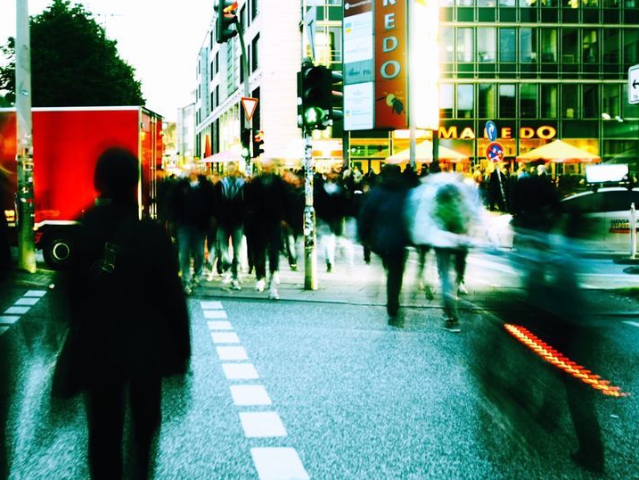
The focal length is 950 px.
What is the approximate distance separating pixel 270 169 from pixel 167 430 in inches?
348

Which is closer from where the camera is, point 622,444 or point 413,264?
point 622,444

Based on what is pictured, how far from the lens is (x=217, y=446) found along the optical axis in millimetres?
5838

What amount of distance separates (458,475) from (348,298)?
344 inches

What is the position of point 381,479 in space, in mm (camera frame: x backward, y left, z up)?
(-5228, -338, -1309)

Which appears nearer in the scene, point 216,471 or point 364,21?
point 216,471

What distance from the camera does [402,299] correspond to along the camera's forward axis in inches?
552

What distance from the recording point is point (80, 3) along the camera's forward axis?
40.8 m

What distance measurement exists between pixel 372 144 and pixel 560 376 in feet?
142

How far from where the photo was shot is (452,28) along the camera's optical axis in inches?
1978

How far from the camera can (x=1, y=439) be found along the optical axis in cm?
495

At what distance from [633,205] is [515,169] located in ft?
86.6

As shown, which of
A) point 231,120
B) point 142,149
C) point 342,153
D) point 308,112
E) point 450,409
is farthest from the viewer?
point 231,120

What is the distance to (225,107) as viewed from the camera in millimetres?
74238

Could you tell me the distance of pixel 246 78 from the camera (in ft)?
73.5

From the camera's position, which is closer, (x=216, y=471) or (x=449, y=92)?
(x=216, y=471)

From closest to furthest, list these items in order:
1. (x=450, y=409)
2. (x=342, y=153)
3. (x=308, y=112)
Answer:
(x=450, y=409)
(x=308, y=112)
(x=342, y=153)

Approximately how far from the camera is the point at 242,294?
47.7ft

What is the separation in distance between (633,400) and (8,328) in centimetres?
673

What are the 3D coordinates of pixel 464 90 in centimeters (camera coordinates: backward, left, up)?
(-5065, -758, 784)

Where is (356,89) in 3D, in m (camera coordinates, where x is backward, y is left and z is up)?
(-41.78, -1.58, 6.57)

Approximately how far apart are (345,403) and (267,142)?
44700 mm

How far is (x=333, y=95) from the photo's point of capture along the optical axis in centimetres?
1466
